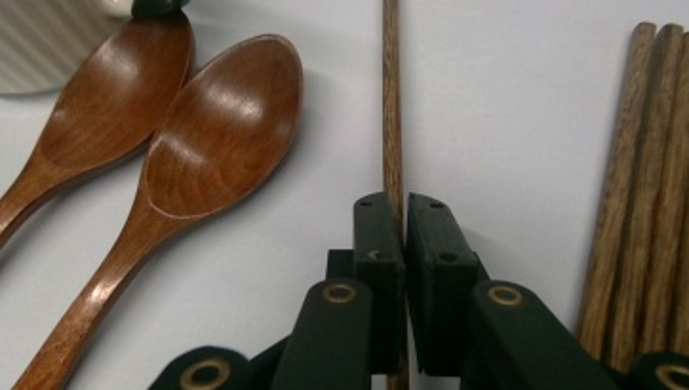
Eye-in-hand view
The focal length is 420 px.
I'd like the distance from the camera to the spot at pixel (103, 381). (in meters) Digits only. 0.115
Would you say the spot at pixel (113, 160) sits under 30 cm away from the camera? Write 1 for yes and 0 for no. 1
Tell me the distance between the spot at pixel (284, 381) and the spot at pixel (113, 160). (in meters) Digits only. 0.114
